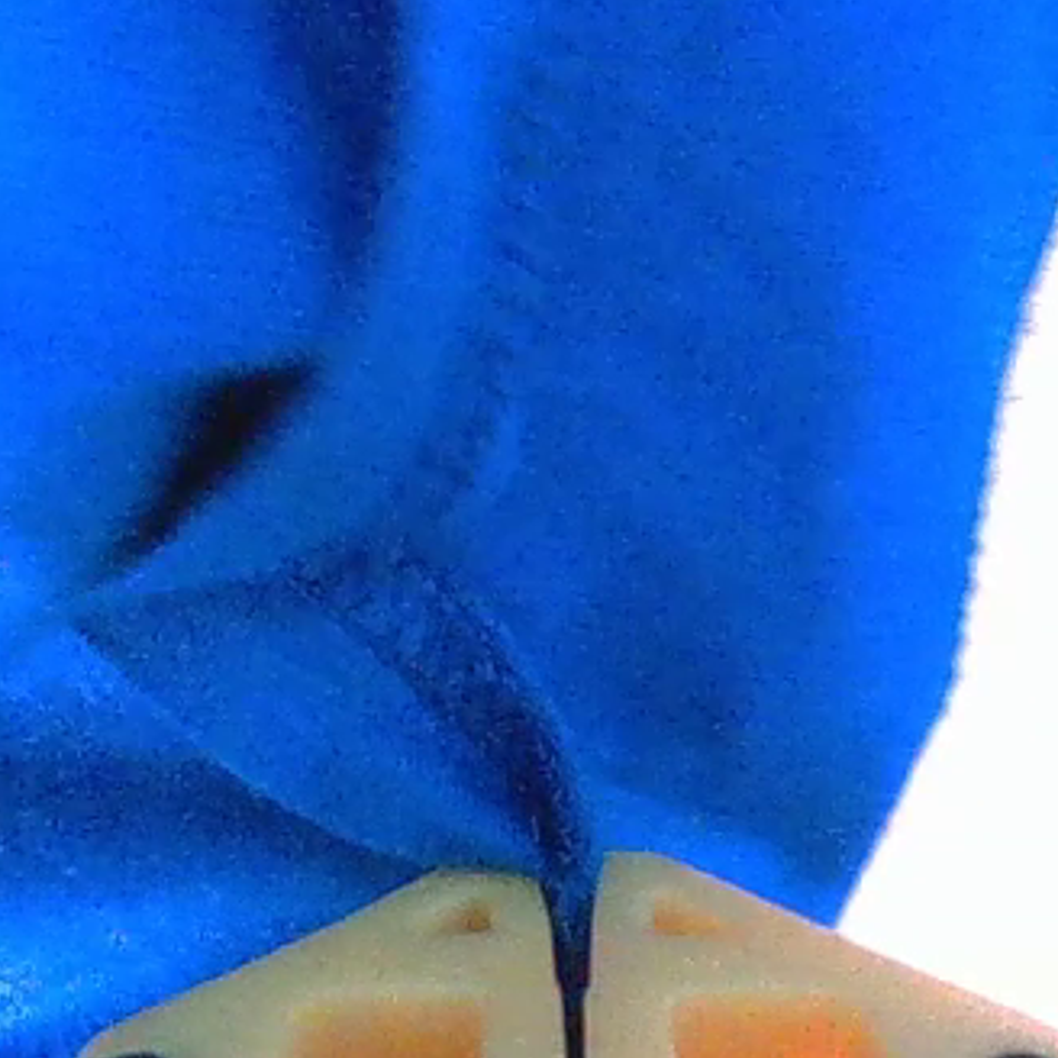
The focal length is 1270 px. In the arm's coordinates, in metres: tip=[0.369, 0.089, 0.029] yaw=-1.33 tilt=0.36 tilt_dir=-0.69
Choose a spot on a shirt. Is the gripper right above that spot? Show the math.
Shirt: pixel (166, 149)
Going straight down, the gripper lands at: (528, 830)
Error right in the image ≈ -0.024 m
Error up in the image ≈ 0.056 m
Image right, in the arm's axes = (cos(yaw), sin(yaw)) = (cos(-1.33), sin(-1.33)) = (0.238, -0.971)
Image up, in the arm's axes = (-sin(yaw), cos(yaw)) = (0.971, 0.238)
Move = error right * image right + error up * image up = -0.024 * (0.238, -0.971) + 0.056 * (0.971, 0.238) = (0.049, 0.037) m
Target = tip + move = (0.369, 0.089) + (0.049, 0.037) = (0.418, 0.126) m
Length of the move = sqrt(0.049^2 + 0.037^2) = 0.061 m
Lined up (within 0.02 m)? 0.061 >= 0.02, so no
